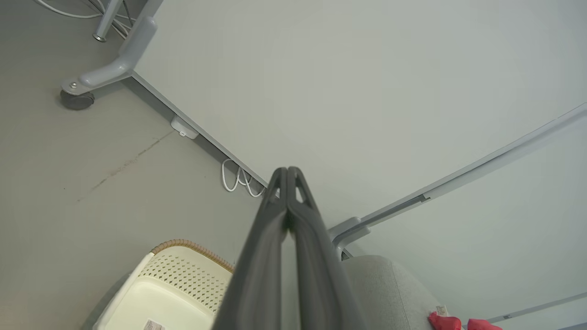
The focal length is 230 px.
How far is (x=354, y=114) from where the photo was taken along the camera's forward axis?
0.693m

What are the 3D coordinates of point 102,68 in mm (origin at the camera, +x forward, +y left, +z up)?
(588, 520, 247)

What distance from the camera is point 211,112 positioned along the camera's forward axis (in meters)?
0.726

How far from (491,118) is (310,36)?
1.945 feet

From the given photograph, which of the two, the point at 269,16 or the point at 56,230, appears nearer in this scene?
the point at 56,230

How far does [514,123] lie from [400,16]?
0.490 meters

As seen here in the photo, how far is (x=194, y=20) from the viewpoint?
58.6cm

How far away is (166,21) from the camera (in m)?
0.591

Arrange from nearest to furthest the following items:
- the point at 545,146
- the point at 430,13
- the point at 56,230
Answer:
the point at 56,230
the point at 430,13
the point at 545,146

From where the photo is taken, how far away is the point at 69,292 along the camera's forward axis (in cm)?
37.1

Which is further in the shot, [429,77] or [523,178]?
[523,178]

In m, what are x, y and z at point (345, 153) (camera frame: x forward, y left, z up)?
(0.770, -0.176, 0.018)

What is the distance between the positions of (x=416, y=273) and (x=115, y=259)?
1235 millimetres

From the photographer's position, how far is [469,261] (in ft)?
3.311

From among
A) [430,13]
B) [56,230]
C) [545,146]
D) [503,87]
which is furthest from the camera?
[545,146]

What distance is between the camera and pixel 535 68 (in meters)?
0.571

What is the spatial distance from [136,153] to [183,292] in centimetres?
39.0

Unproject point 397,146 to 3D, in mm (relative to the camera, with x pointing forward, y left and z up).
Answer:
(740, -343, 40)

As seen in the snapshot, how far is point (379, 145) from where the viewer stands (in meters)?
0.744

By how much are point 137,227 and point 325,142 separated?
573 millimetres

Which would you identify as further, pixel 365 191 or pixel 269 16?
pixel 365 191

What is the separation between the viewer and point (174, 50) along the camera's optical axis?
63.0cm

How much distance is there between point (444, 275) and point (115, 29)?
71.02 inches
